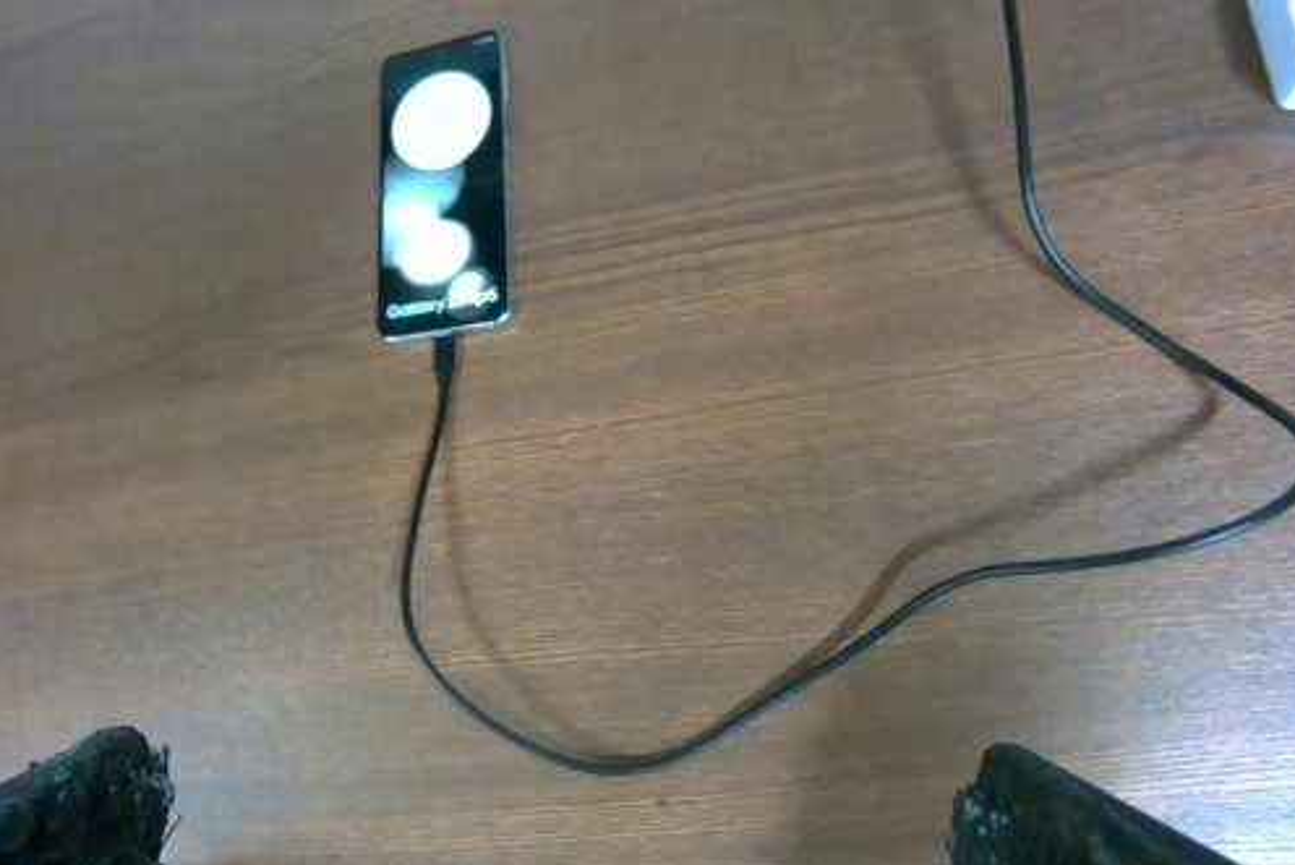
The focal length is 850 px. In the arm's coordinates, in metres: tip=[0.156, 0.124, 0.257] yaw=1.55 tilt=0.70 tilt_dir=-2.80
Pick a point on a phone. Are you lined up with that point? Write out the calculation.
Phone: pixel (439, 79)
Where the gripper would land if lowered vertically: (758, 691)
Offset right in the image: about -0.155 m
Offset up in the image: about 0.313 m
Image right, in the arm's axes = (cos(yaw), sin(yaw)) = (cos(1.55), sin(1.55)) = (0.021, 1.000)
Image up, in the arm's axes = (-sin(yaw), cos(yaw)) = (-1.000, 0.021)
Move = offset right * image right + offset up * image up = -0.155 * (0.021, 1.000) + 0.313 * (-1.000, 0.021) = (-0.316, -0.148) m
Goal = tip + move = (0.156, 0.124) + (-0.316, -0.148) = (-0.160, -0.024) m
Length of the move = sqrt((-0.316)^2 + (-0.148)^2) = 0.349 m
Lined up (within 0.02 m)? 0.349 >= 0.02, so no
